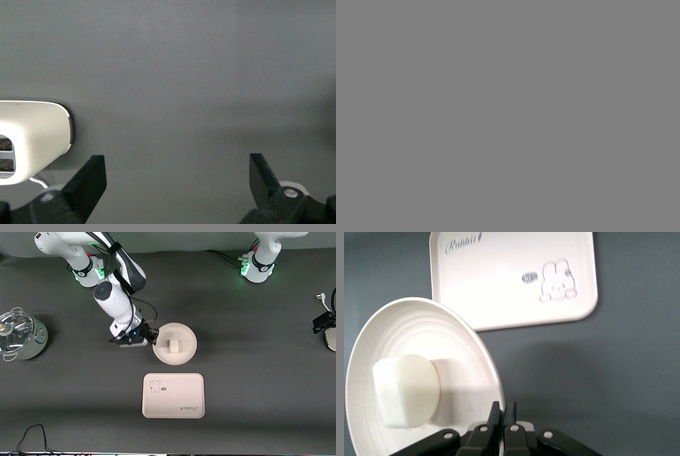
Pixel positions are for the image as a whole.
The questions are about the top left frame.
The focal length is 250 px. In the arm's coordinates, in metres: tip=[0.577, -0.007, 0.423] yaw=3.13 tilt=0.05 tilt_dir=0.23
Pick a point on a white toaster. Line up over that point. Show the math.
White toaster: pixel (26, 141)
Where the gripper would land: (199, 84)
Gap right in the image ≈ -0.320 m
Gap up in the image ≈ -0.082 m
Image right, in the arm's axes = (cos(yaw), sin(yaw)) = (cos(3.13), sin(3.13)) = (-1.000, 0.012)
Image up, in the arm's axes = (-sin(yaw), cos(yaw)) = (-0.012, -1.000)
Move = gap right × image right + gap up × image up = -0.320 × (-1.000, 0.012) + (-0.082) × (-0.012, -1.000) = (0.321, 0.078) m
Goal = tip + move = (0.577, -0.007) + (0.321, 0.078) = (0.898, 0.071) m
Distance to move = √(0.321² + 0.078²) = 0.330 m
Already lined up (within 0.02 m)? 0.330 ≥ 0.02, so no
